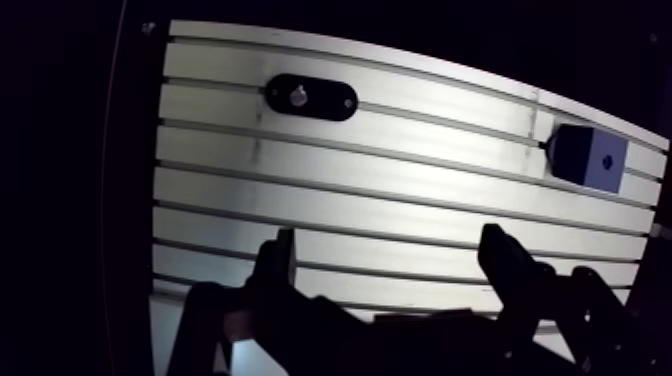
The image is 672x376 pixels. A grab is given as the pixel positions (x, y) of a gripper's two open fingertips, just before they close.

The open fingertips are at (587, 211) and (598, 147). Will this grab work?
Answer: No

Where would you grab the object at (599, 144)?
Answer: [[581, 190], [594, 125]]

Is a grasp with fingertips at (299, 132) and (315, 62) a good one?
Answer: Yes

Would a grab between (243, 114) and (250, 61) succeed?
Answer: No

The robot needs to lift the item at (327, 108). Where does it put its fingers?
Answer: [[306, 128], [316, 67]]

